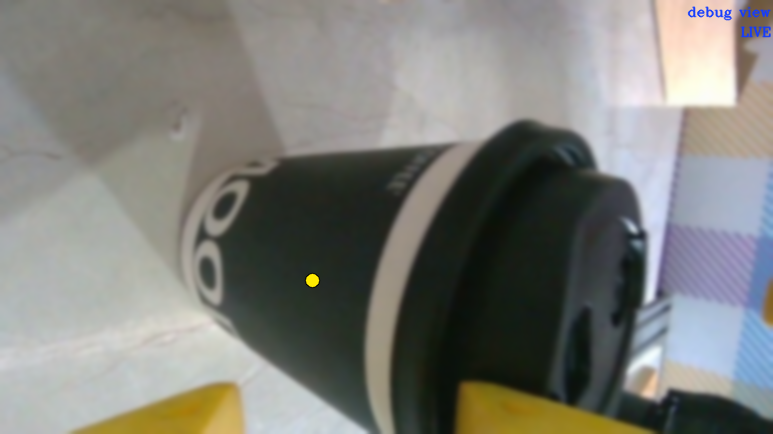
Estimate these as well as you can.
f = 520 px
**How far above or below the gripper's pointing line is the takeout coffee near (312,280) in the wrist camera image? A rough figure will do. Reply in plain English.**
Approximately 8 mm up.

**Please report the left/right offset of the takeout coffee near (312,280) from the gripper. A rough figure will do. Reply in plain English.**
Maybe 8 mm left.

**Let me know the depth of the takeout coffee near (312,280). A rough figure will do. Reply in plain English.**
The depth is 117 mm.

